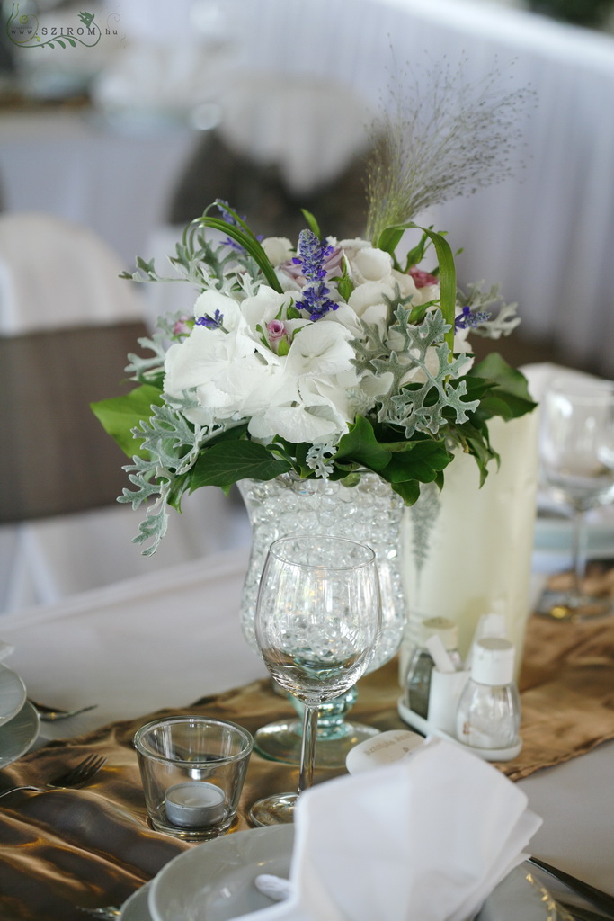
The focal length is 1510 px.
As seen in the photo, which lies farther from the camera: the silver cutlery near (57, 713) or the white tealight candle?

silver cutlery

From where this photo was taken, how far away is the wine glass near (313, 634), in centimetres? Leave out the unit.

101.1

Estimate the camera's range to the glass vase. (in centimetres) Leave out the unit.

112.8

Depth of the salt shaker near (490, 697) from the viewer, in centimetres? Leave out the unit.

114.1

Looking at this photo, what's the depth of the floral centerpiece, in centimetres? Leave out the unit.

103.4

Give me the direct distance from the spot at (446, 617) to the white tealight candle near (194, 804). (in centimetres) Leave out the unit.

29.5

